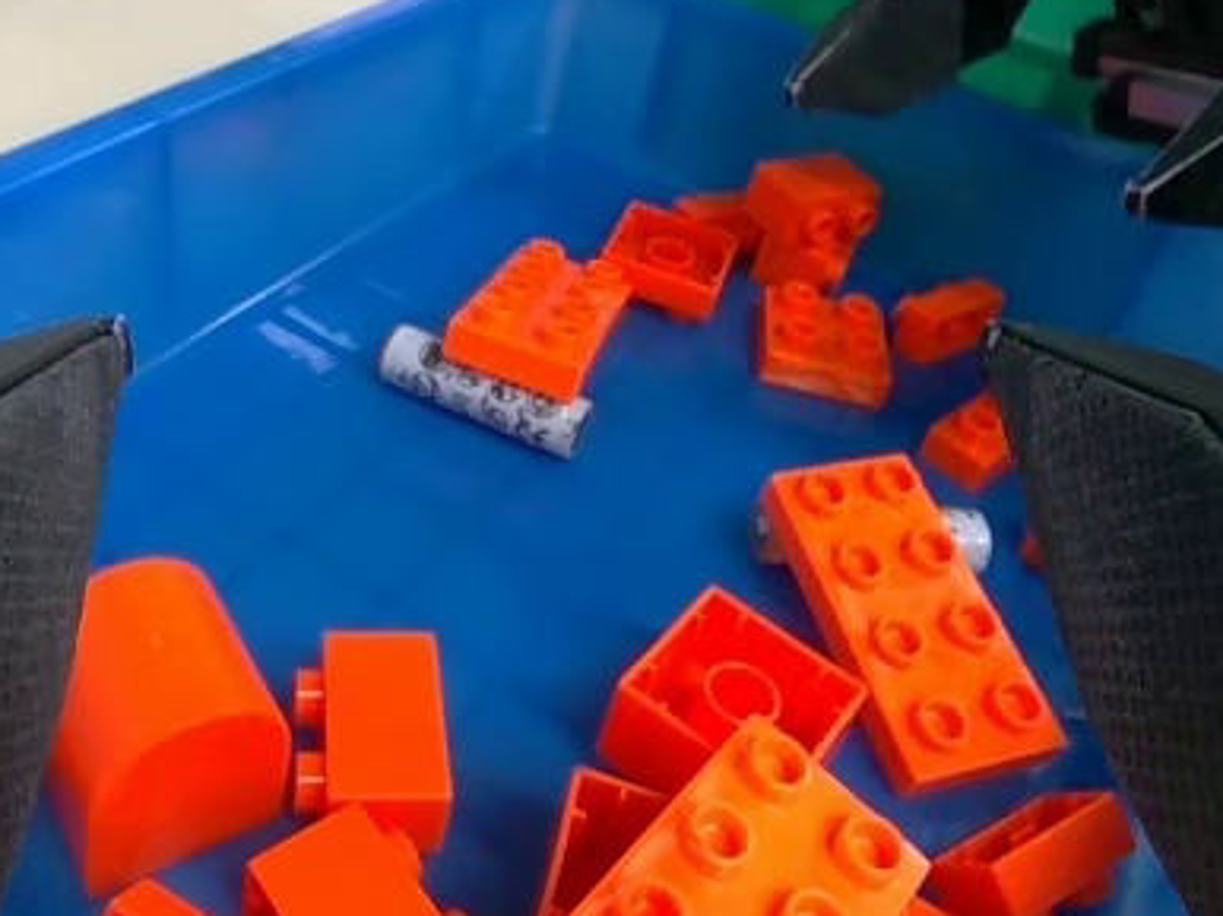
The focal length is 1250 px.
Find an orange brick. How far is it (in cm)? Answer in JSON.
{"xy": [961, 711], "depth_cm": 21.0}
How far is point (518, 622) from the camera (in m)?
0.23
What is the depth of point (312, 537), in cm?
24.3
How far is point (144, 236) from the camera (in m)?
0.26
